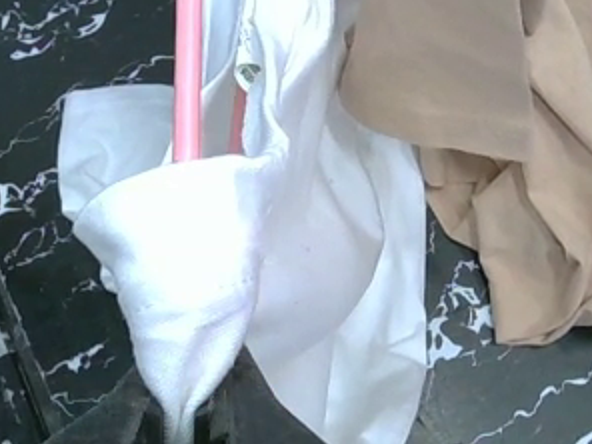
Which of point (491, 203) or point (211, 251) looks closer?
point (211, 251)

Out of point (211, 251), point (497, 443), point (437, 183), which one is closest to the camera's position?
point (211, 251)

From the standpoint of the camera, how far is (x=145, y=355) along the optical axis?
0.370 ft

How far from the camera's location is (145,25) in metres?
0.59

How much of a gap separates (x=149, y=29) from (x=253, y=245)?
0.50 m

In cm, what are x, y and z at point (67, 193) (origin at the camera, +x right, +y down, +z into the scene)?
(-15.9, -2.0, 53.7)

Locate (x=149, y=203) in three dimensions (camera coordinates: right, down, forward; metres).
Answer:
(-0.022, -0.003, 0.115)

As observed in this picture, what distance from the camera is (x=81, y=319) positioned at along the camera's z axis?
20.29 inches

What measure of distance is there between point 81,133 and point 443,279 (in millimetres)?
269

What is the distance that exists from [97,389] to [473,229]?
0.868 ft

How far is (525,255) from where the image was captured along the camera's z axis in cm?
49.6

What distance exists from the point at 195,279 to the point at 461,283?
1.388 feet

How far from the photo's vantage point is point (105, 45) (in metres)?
0.58

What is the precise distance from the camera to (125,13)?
0.59 m

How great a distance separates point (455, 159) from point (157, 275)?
427 mm

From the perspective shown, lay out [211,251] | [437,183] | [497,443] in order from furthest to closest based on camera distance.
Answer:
[437,183] → [497,443] → [211,251]

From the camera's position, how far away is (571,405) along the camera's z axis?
49.1 centimetres

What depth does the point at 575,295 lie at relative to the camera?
478mm

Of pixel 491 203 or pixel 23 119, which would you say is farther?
pixel 23 119

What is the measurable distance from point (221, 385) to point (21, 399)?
432 millimetres

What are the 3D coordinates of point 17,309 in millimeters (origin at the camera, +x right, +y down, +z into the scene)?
(-189, 59, 519)

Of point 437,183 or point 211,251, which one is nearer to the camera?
point 211,251

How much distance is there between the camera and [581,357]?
501 mm
